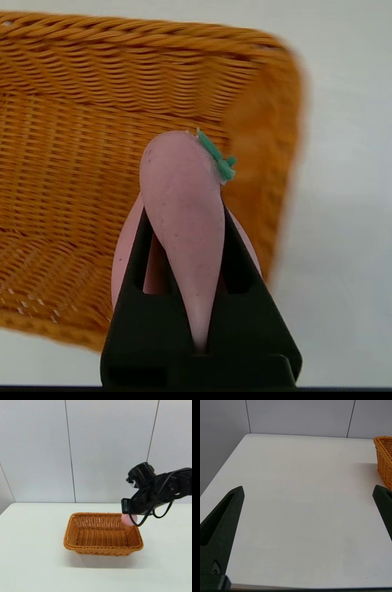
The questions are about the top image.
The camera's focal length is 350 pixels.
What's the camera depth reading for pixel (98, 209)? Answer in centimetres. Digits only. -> 27.4
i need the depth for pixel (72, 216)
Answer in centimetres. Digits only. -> 27.5
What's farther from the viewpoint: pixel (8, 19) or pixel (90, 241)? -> pixel (90, 241)
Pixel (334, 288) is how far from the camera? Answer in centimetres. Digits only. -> 27.7
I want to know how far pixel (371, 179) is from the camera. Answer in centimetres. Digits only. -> 27.3
